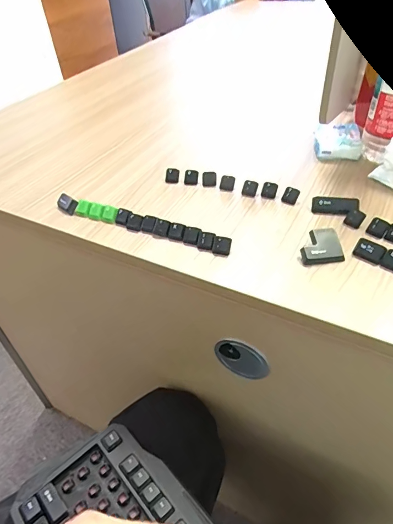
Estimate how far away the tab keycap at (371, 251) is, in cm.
36.2
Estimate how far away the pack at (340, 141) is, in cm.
52.4
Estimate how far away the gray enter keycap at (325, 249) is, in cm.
36.9
